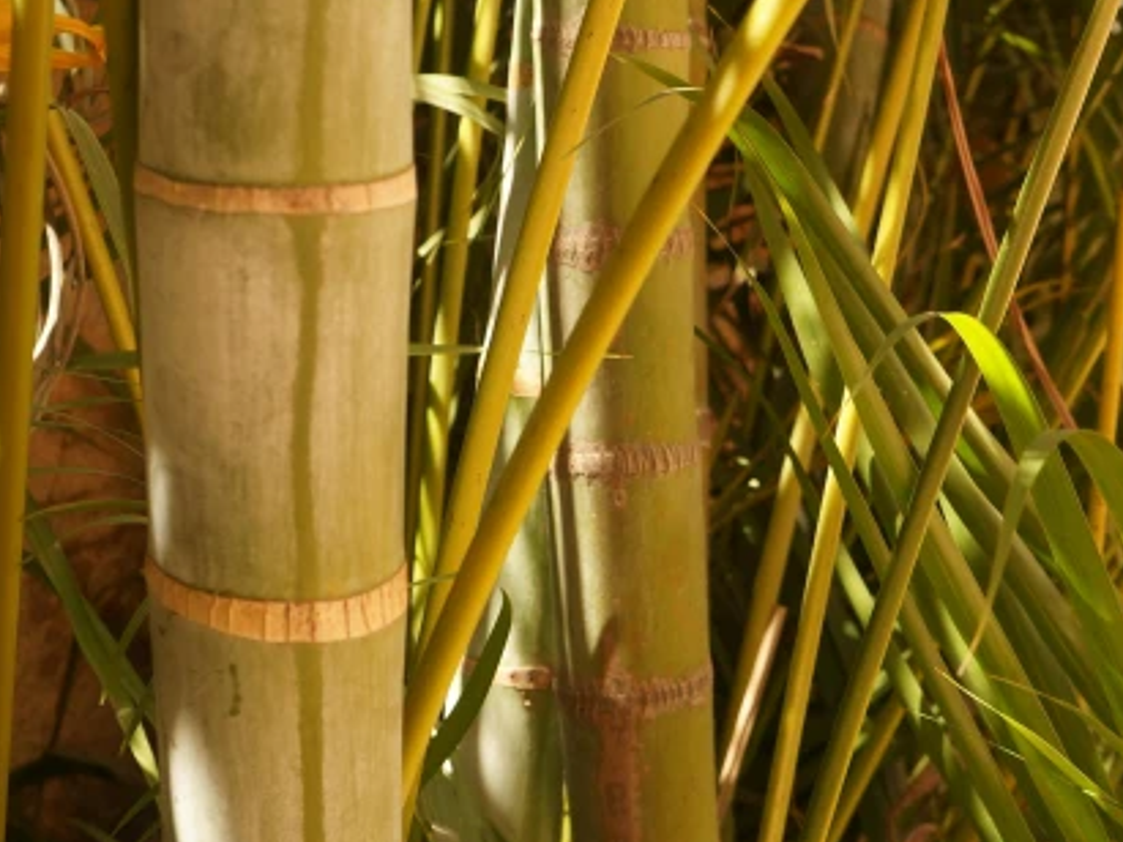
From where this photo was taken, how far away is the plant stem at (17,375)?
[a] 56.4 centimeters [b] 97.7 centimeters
[b]
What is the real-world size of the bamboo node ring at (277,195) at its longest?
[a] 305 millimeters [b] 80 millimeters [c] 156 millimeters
[b]
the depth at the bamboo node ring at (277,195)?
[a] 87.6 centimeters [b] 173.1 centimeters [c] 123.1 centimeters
[a]
